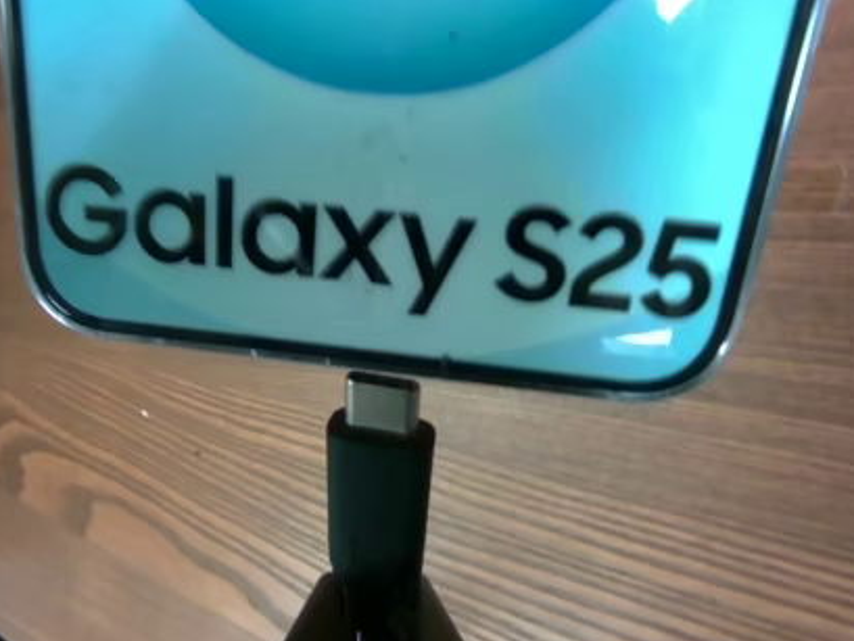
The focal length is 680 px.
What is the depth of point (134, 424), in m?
0.509
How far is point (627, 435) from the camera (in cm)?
28.4
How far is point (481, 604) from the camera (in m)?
0.326
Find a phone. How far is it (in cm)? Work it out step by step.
Position in the image: (427, 178)
Edge pixels: (19, 188), (775, 188)
Span in pixels = 775 - 19 = 756 px
Real span ~ 6.7 cm
Depth = focal length * real span / span in pixels = 680 * 6.7 / 756 = 6.0 cm
